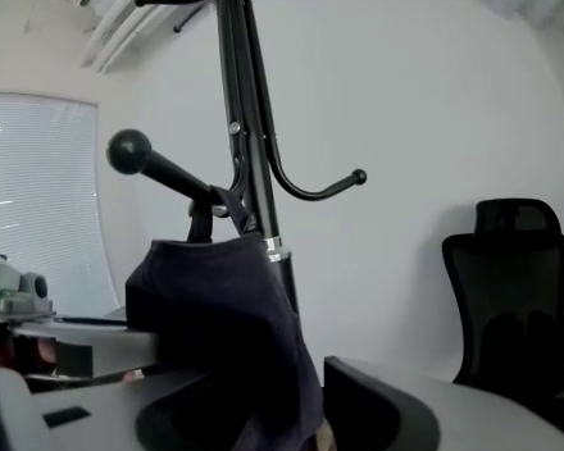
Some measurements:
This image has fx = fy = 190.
Operator: Compared with the spot at column 447, row 194, is the spot at column 273, row 247 farther from the camera? Yes or no?
Robot: no
Operator: Which one is closer to the lens, the spot at column 174, row 206 or the spot at column 390, row 315, in this image? Reply in plain English.
Robot: That would be the spot at column 390, row 315.
Operator: The spot at column 447, row 171 and the spot at column 310, row 139: which is further from the camera? Reply in plain English.
Robot: The spot at column 310, row 139 lies farther out.
Operator: Where along the depth axis is the spot at column 306, row 269, counting from the camera? Reply in plain English.
Robot: It's roughly 83.8 cm from the lens.
